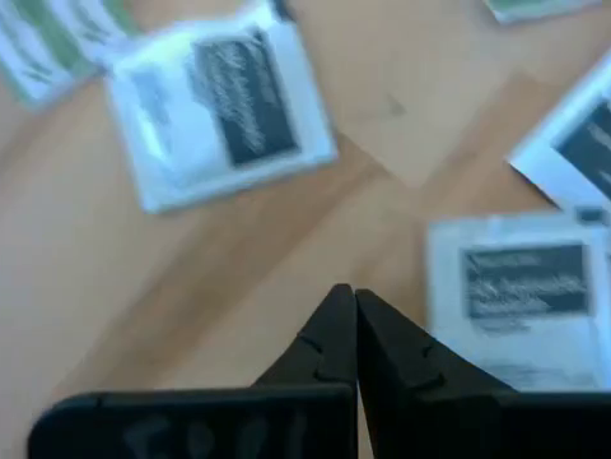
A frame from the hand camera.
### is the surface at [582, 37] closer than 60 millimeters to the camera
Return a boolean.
False

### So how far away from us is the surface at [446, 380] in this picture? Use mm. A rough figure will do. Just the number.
60

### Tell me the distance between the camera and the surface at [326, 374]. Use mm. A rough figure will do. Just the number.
63

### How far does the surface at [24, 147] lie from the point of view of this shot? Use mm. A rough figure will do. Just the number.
121

